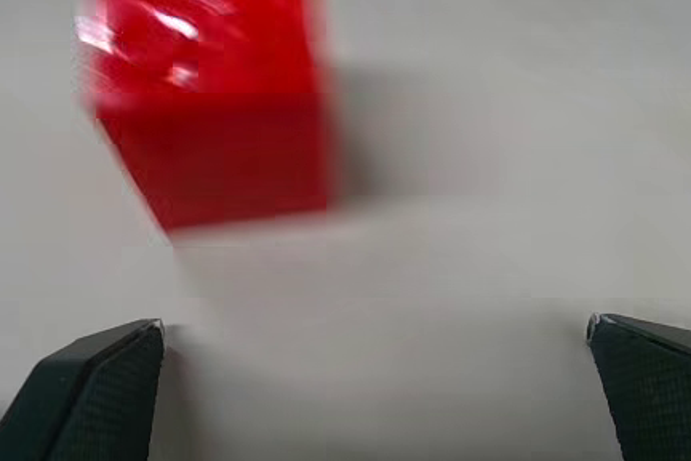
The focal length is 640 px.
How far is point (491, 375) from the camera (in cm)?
9.9
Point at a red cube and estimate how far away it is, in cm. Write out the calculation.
Pixel: (203, 92)
Edges: (87, 85), (312, 53)
Apparent span = √((312 - 87)² + (85 - 53)²) = 227 px
Physical span ≈ 3.0 cm
Distance = focal length · physical span / apparent span = 640 · 3.0 / 227 = 8.5 cm
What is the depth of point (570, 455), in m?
0.093
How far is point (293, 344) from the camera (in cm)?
10.2
